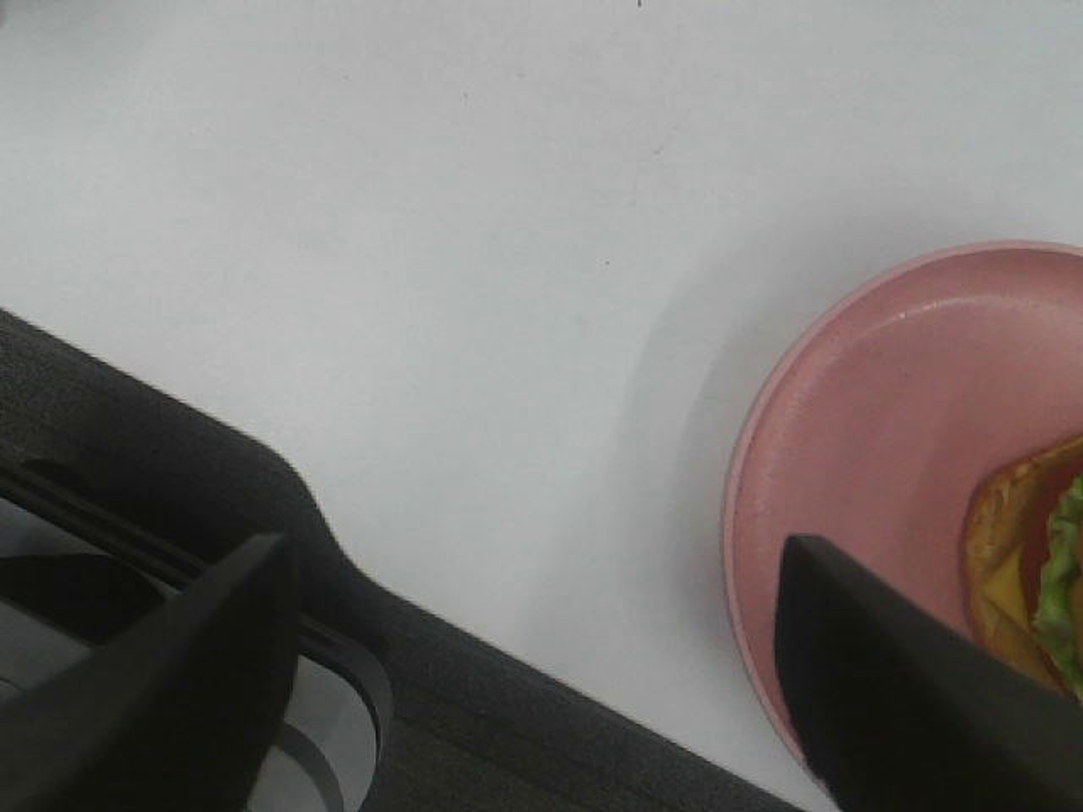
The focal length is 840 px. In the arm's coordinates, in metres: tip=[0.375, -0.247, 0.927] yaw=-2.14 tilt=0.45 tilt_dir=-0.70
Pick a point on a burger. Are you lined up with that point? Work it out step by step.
Burger: pixel (1028, 570)
Spot straight below the gripper: (497, 503)
Offset right in the picture: about 0.159 m
Offset up in the picture: about -0.016 m
Picture right, in the arm's axes = (cos(yaw), sin(yaw)) = (cos(-2.14), sin(-2.14)) = (-0.539, -0.842)
Picture up, in the arm's axes = (-sin(yaw), cos(yaw)) = (0.842, -0.539)
Move = offset right * picture right + offset up * picture up = 0.159 * (-0.539, -0.842) + (-0.016) * (0.842, -0.539) = (-0.099, -0.125) m
New position = tip + move = (0.375, -0.247) + (-0.099, -0.125) = (0.276, -0.372) m
Distance to move = sqrt((-0.099)^2 + (-0.125)^2) = 0.159 m
Lined up (within 0.02 m)? 0.159 >= 0.02, so no
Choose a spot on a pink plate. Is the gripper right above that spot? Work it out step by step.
Pink plate: pixel (845, 423)
Spot straight below the gripper: (497, 503)
Offset right in the picture: about 0.123 m
Offset up in the picture: about 0.029 m
Picture right, in the arm's axes = (cos(yaw), sin(yaw)) = (cos(-2.14), sin(-2.14)) = (-0.539, -0.842)
Picture up, in the arm's axes = (-sin(yaw), cos(yaw)) = (0.842, -0.539)
Move = offset right * picture right + offset up * picture up = 0.123 * (-0.539, -0.842) + 0.029 * (0.842, -0.539) = (-0.042, -0.119) m
New position = tip + move = (0.375, -0.247) + (-0.042, -0.119) = (0.333, -0.366) m
Distance to move = sqrt((-0.042)^2 + (-0.119)^2) = 0.126 m
Lined up (within 0.02 m)? 0.126 >= 0.02, so no
